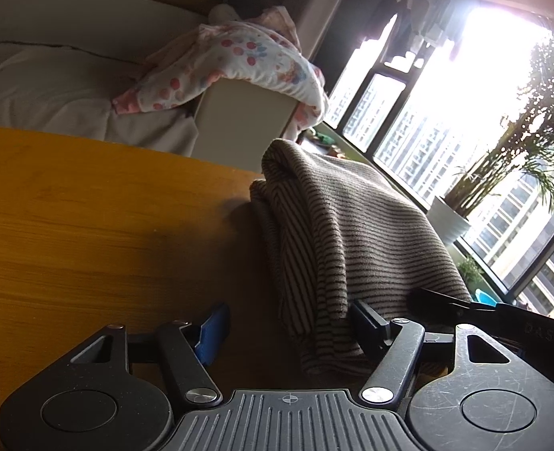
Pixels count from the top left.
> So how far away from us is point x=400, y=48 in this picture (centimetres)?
It's 225.7 centimetres away.
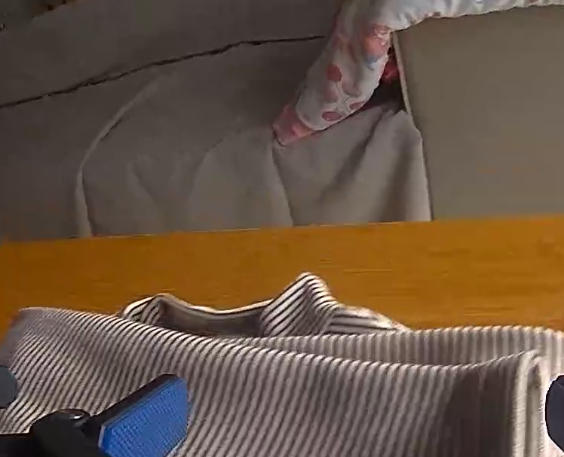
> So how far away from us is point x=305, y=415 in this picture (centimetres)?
It's 20.0 centimetres away.
